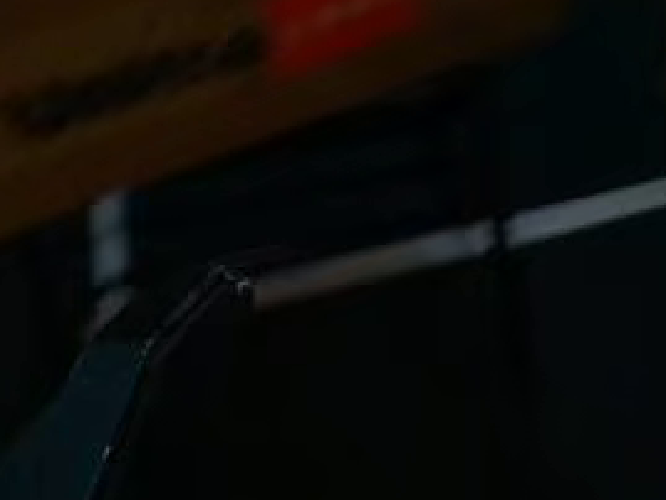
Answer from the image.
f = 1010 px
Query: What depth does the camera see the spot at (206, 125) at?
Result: 622 mm.
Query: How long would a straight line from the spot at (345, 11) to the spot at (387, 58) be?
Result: I'd say 57 mm.
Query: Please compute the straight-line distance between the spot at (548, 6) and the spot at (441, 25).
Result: It's about 84 mm.
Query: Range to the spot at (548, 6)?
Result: About 666 mm.
